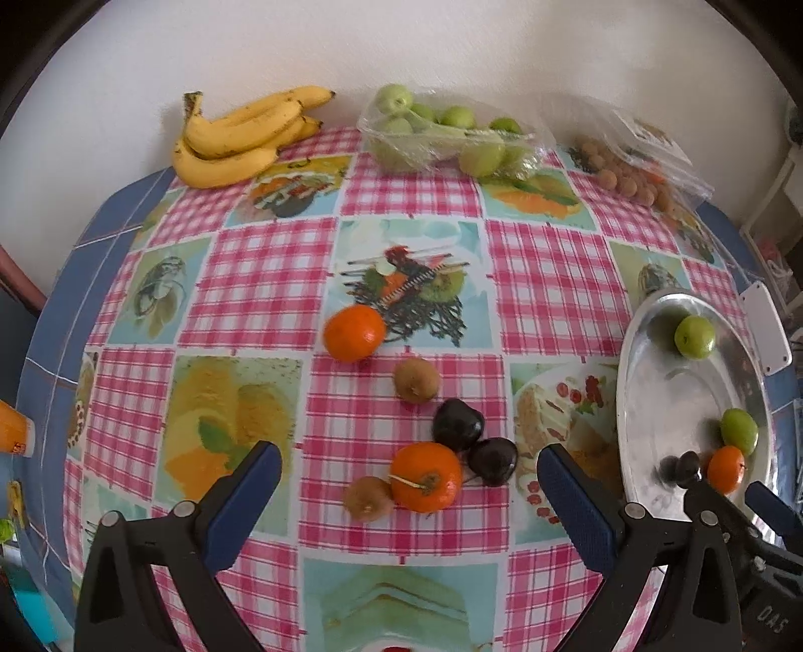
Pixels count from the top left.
> is the kiwi at (416, 379) over 51 mm wide
Reply YES or NO.
NO
> Distance from the kiwi at (416, 379) to the orange fruit at (425, 472) in mm? Leave out the unit.
50
> What's the range from the camera to the kiwi at (416, 379) in mm? Leave out the unit.
164
